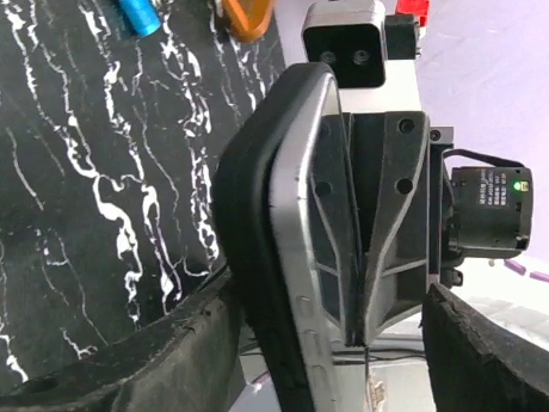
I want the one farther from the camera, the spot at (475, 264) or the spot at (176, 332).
spot at (475, 264)

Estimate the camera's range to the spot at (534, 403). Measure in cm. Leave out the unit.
6.2

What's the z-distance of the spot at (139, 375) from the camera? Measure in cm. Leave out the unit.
8.1

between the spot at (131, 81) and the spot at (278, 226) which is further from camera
spot at (131, 81)

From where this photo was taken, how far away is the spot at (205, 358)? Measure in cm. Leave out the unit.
11.1

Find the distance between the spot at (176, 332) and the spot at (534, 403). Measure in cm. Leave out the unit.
6.6

